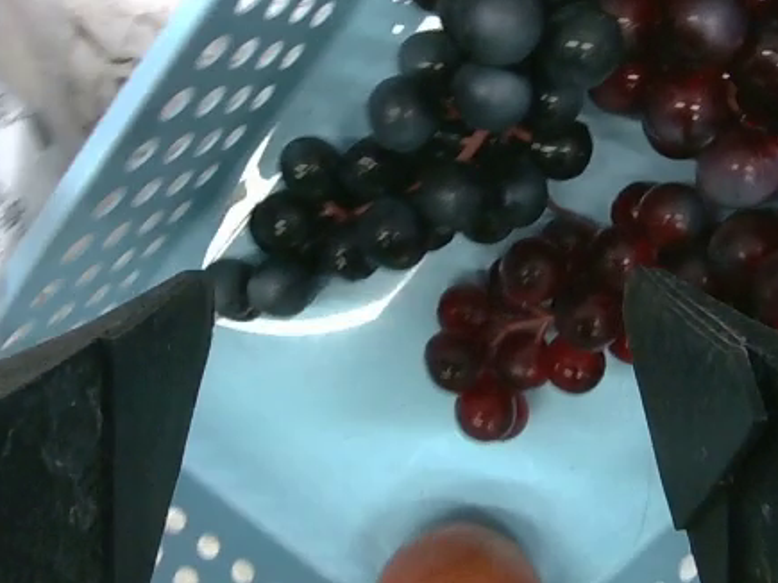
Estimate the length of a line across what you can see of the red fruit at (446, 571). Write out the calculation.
Actual size ≈ 4.9 cm
Edges: (383, 571), (535, 571)
Apparent size = 535 − 383 = 152 px
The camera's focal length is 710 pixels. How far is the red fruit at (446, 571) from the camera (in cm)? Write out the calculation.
Depth = focal length × actual size ÷ apparent size = 710 × 4.9 ÷ 152 = 22.9 cm
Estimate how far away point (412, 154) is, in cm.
18.1
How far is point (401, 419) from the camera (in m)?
0.241
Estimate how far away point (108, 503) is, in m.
0.099
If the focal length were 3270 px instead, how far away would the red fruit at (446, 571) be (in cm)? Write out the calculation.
Depth = focal length × actual size ÷ apparent size = 3270 × 4.9 ÷ 152 = 105.4 cm
